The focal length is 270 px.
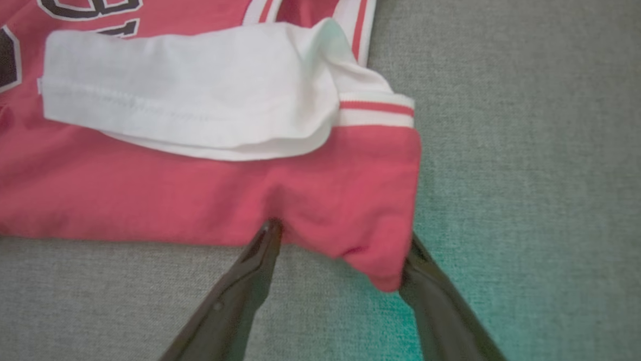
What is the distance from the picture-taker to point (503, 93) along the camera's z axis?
119 mm

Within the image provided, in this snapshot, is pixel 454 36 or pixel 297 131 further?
pixel 454 36

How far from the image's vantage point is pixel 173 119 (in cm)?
11.3

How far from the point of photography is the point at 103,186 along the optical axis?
0.118 metres

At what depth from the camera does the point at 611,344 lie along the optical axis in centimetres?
8.7

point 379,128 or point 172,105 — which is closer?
point 379,128

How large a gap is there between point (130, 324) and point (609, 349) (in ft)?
0.642

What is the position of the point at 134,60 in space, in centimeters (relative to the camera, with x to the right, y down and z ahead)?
(-7.8, -5.0, 11.7)

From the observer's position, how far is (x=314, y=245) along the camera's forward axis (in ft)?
0.307

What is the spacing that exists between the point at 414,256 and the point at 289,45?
0.087 metres

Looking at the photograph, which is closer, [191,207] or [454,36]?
[191,207]

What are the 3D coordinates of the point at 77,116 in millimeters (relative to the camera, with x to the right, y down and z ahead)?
(-100, -27, 113)

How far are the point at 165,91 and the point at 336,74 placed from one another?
0.235ft

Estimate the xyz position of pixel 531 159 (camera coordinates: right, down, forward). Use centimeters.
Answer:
(8.9, -0.9, 10.9)

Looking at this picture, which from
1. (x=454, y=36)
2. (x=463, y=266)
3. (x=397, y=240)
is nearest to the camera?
(x=397, y=240)

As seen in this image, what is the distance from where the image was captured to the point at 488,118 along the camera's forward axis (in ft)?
0.381

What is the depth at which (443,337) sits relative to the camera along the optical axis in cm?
5.9

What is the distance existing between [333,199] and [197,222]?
0.059m

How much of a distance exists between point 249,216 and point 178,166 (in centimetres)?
3.8

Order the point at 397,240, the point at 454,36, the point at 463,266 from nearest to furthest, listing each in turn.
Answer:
the point at 397,240
the point at 463,266
the point at 454,36

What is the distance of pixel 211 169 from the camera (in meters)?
0.109

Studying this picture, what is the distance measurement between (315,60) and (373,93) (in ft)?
0.087

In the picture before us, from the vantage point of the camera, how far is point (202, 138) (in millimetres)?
108
